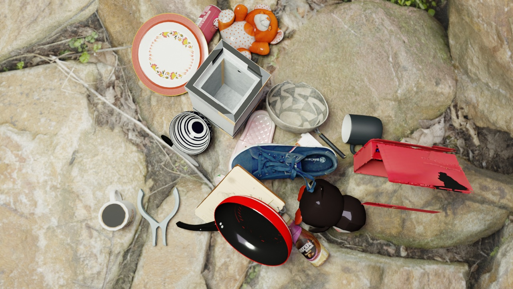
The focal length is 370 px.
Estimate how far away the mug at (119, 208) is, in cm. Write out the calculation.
Endpoints: (121, 195), (102, 227)
Real size ≈ 9.9 cm
Size in pixels = √((121 - 102)² + (227 - 195)²) = 37 px
Distance = focal length · real size / size in pixels = 370 · 9.9 / 37 = 99.0 cm
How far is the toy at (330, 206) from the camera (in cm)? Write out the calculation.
Endpoints: (295, 213), (365, 212)
Real size ≈ 19.2 cm
Size in pixels = √((365 - 295)² + (213 - 212)²) = 70 px
Distance = focal length · real size / size in pixels = 370 · 19.2 / 70 = 101.5 cm
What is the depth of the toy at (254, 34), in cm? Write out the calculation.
Endpoints: (219, 32), (283, 32)
Real size ≈ 18.5 cm
Size in pixels = 283 - 219 = 64 px
Distance = focal length · real size / size in pixels = 370 · 18.5 / 64 = 107.0 cm
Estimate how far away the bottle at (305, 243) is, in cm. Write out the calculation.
Endpoints: (281, 216), (325, 260)
Real size ≈ 17.4 cm
Size in pixels = √((325 - 281)² + (260 - 216)²) = 62 px
Distance = focal length · real size / size in pixels = 370 · 17.4 / 62 = 103.8 cm
